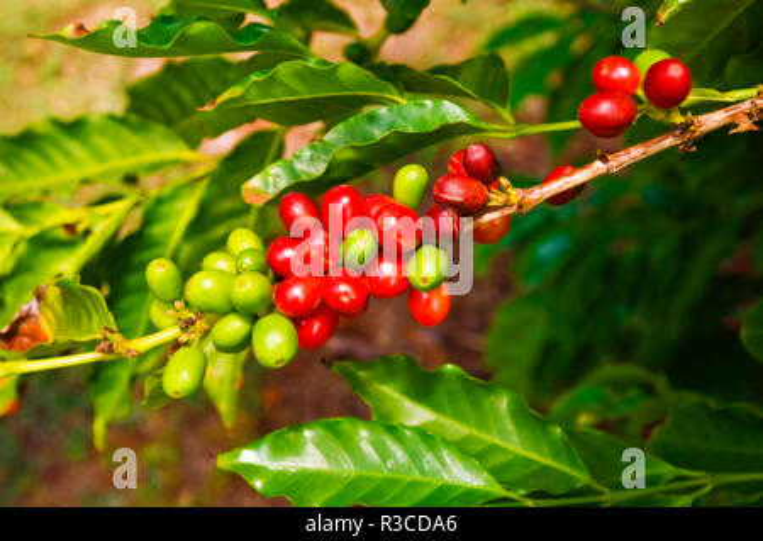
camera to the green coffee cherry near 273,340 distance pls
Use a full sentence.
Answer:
The estimated depth of the green coffee cherry near 273,340 from the camera is 30.3 cm.
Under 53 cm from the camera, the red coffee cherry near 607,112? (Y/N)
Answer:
Y
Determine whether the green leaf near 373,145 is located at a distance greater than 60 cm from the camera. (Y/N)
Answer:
N
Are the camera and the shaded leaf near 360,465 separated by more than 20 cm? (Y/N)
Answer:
Y
